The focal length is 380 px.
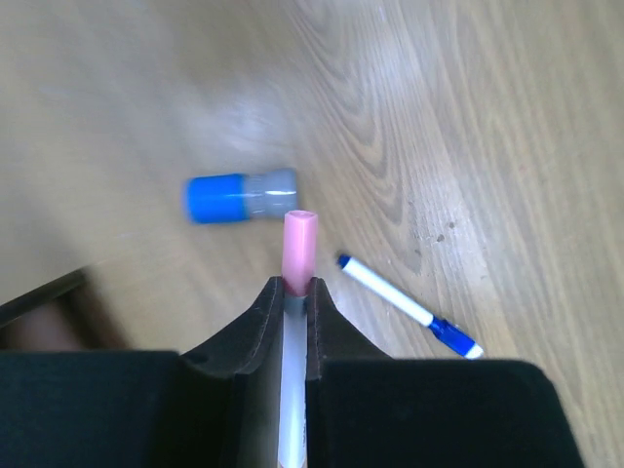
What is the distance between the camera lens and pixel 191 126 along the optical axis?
22.5cm

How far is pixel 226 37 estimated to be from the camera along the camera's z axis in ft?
0.71

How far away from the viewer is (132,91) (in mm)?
220

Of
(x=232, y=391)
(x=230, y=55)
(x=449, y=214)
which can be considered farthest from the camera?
(x=449, y=214)

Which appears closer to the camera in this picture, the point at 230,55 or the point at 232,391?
the point at 232,391

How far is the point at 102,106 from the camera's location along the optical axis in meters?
0.22

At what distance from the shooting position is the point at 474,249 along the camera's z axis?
0.802 feet

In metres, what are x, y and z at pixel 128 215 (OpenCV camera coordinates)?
(-0.115, -0.014, 0.234)

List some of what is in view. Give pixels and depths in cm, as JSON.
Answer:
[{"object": "blue cap", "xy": [450, 336], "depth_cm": 24.6}, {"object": "blue-capped grey tube", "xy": [242, 196], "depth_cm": 20.9}, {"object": "pink cap", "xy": [299, 244], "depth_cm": 13.9}]

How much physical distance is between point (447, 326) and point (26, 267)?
271 mm

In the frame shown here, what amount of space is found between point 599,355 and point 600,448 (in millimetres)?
74

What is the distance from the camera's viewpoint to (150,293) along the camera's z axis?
0.24 metres

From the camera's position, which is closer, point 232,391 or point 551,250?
point 232,391

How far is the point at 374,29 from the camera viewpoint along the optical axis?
8.56 inches

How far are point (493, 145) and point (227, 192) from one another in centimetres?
16.2

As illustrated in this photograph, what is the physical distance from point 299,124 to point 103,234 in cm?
13.9

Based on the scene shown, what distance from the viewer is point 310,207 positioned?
9.30 inches

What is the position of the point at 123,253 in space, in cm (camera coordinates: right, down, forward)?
(-12.0, 1.0, 23.8)
